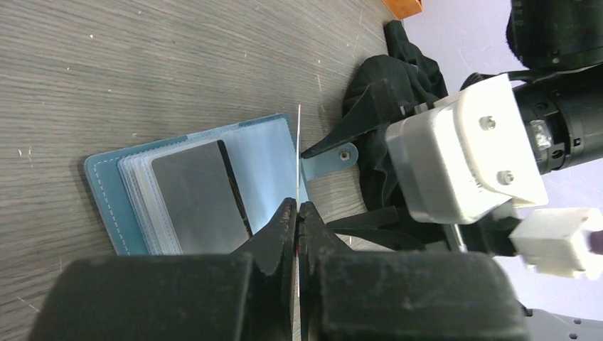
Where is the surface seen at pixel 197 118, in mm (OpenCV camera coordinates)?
(-64, -33, 189)

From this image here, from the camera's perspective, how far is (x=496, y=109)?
0.340 ft

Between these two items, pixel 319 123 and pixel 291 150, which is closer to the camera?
pixel 291 150

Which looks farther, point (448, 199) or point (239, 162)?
point (239, 162)

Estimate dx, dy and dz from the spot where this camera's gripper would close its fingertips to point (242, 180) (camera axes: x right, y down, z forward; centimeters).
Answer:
(-3.6, -1.3, 4.8)

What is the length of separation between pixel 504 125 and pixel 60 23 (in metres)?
0.186

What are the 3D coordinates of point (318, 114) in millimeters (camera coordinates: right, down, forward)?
(17, -58, 309)

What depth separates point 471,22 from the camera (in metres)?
0.583

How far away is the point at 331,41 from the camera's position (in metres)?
0.350

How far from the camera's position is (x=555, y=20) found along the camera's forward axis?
146 millimetres

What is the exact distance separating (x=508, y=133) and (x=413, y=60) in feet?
1.660

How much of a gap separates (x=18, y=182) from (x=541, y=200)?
0.643ft

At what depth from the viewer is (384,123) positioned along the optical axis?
16.6cm

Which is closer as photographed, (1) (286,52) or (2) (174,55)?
(2) (174,55)

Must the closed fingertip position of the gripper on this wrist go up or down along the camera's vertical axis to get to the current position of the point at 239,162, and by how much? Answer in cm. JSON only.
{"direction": "up", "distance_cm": 2.4}

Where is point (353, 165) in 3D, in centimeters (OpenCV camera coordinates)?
(6.2, -0.9, 36.3)

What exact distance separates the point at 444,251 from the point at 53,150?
19.1 cm

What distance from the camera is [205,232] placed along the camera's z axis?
0.169 meters

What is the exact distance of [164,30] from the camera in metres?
0.177

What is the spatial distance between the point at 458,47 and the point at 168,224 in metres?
0.646

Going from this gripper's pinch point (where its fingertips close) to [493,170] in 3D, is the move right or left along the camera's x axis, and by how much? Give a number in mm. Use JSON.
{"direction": "right", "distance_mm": 66}

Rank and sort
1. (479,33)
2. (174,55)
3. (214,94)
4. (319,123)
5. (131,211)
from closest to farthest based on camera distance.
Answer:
(131,211) < (174,55) < (214,94) < (319,123) < (479,33)

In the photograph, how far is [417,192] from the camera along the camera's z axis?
11.4cm

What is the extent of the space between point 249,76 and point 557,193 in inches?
22.96

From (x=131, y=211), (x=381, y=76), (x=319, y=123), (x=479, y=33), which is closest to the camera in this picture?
(x=131, y=211)

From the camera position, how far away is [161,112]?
0.559 feet

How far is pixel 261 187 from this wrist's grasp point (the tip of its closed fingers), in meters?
0.069
